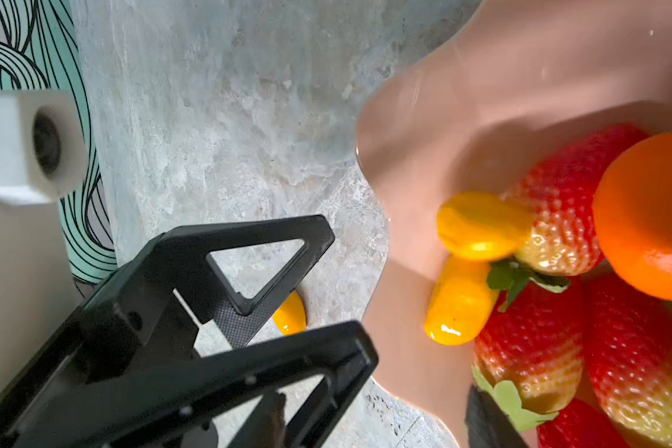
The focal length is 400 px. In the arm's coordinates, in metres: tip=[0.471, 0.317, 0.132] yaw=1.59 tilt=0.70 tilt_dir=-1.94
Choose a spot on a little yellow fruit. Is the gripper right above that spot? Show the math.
Little yellow fruit: at (460, 306)
Spot straight below the gripper: (491, 291)
Offset right in the image ≈ -0.011 m
Offset up in the image ≈ -0.008 m
Image right, in the arm's axes = (cos(yaw), sin(yaw)) = (cos(1.59), sin(1.59)) = (-0.019, 1.000)
Image up, in the arm's axes = (-sin(yaw), cos(yaw)) = (-1.000, -0.019)
Move = offset right × image right + offset up × image up = -0.011 × (-0.019, 1.000) + (-0.008) × (-1.000, -0.019) = (0.008, -0.011) m
New position = tip + move = (0.471, 0.317) + (0.008, -0.011) = (0.479, 0.306) m
Length of the move = √(0.008² + (-0.011)²) = 0.014 m
Lined up (within 0.02 m)? 0.014 < 0.02, so yes
